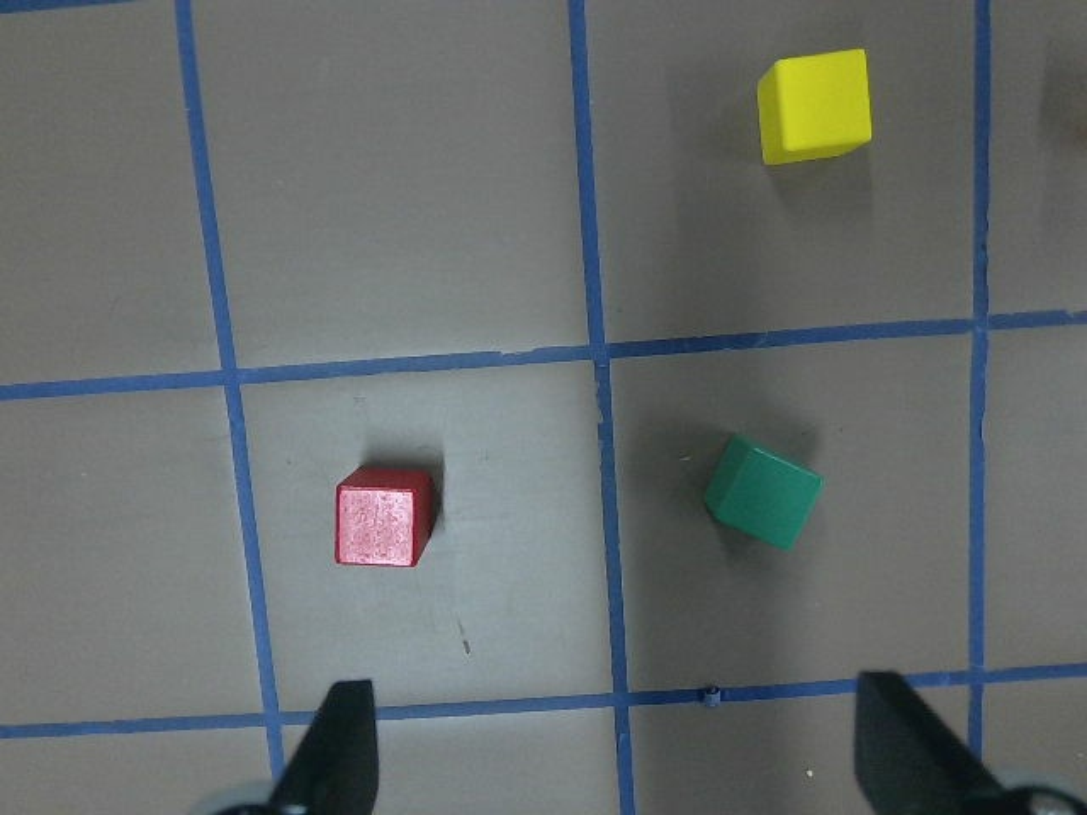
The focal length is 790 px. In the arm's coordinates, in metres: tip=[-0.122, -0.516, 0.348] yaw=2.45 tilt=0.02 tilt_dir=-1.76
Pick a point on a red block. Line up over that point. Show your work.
Red block: pixel (382, 505)
Where the gripper would land: (576, 447)
Offset right in the image: about -0.117 m
Offset up in the image: about -0.026 m
Image right, in the arm's axes = (cos(yaw), sin(yaw)) = (cos(2.45), sin(2.45)) = (-0.770, 0.638)
Image up, in the arm's axes = (-sin(yaw), cos(yaw)) = (-0.638, -0.770)
Move = offset right * image right + offset up * image up = -0.117 * (-0.770, 0.638) + (-0.026) * (-0.638, -0.770) = (0.107, -0.055) m
New position = tip + move = (-0.122, -0.516) + (0.107, -0.055) = (-0.015, -0.571) m
Distance to move = sqrt(0.107^2 + (-0.055)^2) = 0.120 m
Lined up already (within 0.02 m)? 0.120 >= 0.02, so no
